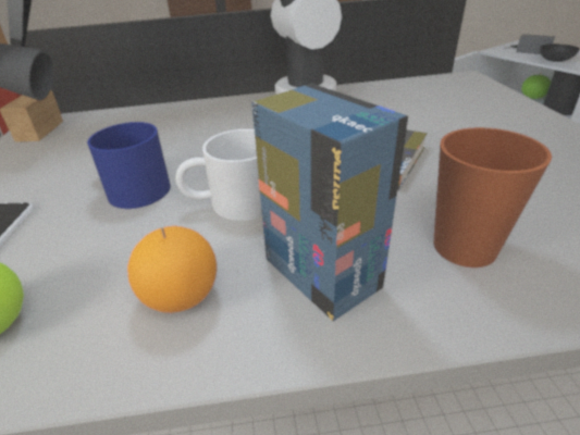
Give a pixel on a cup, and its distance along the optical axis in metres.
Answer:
[5,66], 0.509 metres

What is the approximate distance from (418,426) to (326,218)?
0.903 m

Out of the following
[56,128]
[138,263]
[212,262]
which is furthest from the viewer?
[56,128]

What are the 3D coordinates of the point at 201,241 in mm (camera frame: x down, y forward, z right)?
(21, 337, -76)

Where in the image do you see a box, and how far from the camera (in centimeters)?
[328, 191], 27.1 centimeters

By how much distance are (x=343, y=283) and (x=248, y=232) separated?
156 mm

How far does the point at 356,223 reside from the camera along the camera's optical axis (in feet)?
0.957

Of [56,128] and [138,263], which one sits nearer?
[138,263]

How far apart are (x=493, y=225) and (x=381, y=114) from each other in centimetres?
15.6

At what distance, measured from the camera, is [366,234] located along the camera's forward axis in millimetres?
307

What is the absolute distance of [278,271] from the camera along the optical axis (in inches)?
15.40

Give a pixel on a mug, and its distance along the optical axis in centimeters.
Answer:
[227, 176], 42.6 centimeters

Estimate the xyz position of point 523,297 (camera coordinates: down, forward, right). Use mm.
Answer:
(69, 358, 203)

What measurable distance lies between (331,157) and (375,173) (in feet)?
0.138

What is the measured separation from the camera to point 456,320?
340 mm

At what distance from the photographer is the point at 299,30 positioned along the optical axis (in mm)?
643

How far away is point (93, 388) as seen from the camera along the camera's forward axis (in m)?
0.295

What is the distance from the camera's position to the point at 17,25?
21.50 inches

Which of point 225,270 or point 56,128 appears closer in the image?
point 225,270

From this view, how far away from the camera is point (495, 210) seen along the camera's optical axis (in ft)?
1.108
